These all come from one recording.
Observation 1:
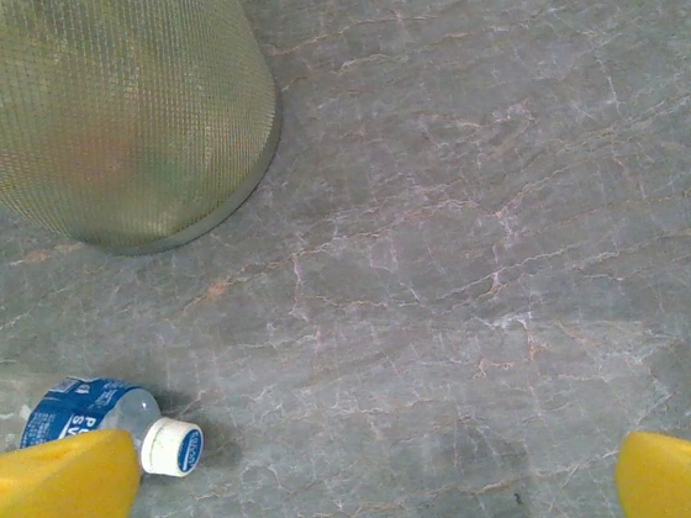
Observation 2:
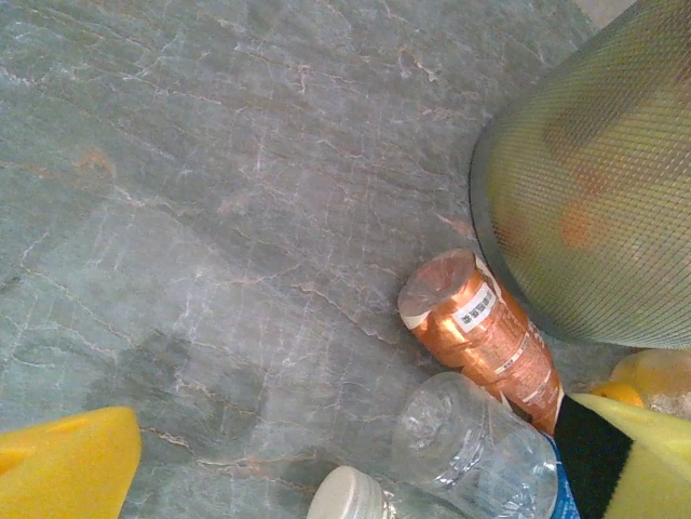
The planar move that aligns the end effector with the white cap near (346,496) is 0 centimeters right and 12 centimeters down.
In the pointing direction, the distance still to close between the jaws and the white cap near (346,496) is 6 centimeters.
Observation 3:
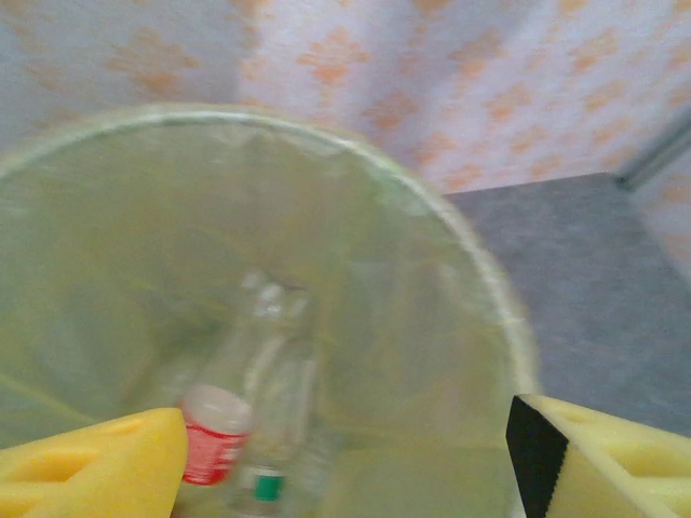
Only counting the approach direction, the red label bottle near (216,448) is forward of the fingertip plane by 16 centimeters.
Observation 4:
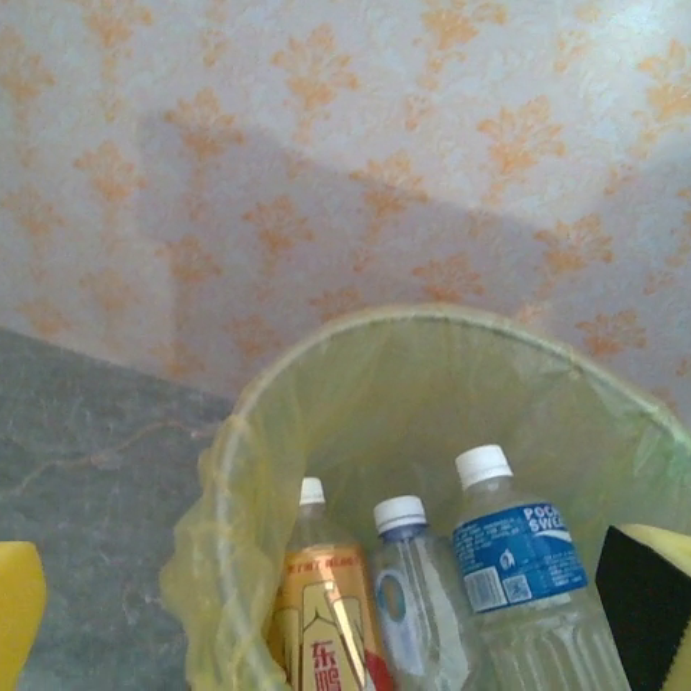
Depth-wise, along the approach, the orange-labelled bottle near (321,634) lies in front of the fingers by 14 centimeters.
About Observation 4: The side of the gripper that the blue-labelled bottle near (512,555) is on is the right.
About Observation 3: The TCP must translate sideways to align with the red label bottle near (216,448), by 10 centimeters left.
